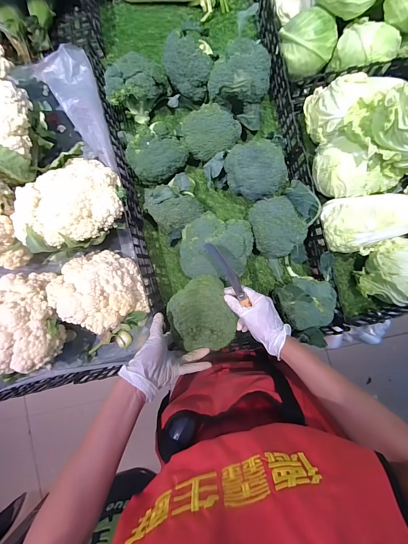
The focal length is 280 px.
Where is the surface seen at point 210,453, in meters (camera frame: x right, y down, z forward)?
(0.007, 0.200, 0.308)

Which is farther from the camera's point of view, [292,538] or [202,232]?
[202,232]

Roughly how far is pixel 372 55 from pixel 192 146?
15.06 inches

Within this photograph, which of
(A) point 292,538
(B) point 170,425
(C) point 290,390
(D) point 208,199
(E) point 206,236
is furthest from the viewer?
(D) point 208,199

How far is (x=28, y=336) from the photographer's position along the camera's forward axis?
538 mm

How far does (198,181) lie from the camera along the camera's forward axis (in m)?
0.655

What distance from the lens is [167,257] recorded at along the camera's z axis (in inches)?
26.55

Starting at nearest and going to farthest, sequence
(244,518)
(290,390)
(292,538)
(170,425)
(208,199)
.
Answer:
1. (292,538)
2. (244,518)
3. (170,425)
4. (290,390)
5. (208,199)

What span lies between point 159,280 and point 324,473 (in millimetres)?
501

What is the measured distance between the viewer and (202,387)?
0.512 metres

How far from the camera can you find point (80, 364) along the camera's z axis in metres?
0.701

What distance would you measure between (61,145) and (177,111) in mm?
284

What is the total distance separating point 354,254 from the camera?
0.617 metres

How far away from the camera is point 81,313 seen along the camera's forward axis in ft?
1.747

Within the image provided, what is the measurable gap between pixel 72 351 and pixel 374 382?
1.384 m

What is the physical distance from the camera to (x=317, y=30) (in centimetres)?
55.6

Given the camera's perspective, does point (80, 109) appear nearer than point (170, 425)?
No

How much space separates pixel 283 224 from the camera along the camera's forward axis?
1.781 feet

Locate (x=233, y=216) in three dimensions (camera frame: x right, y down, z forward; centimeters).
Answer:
(6.8, -12.9, 65.3)

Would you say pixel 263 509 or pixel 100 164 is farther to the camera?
pixel 100 164

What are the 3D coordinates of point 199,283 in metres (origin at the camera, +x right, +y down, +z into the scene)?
(-0.009, 0.022, 0.537)

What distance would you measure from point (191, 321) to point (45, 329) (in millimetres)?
305

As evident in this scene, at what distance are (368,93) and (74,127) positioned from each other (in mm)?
602
